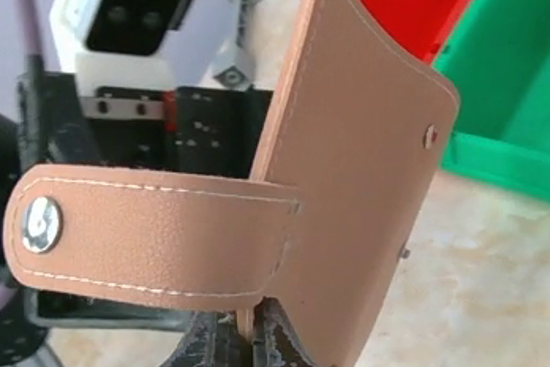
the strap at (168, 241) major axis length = 5.0 cm.
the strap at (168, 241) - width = 2.2 cm.
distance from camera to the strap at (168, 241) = 10.9 cm.
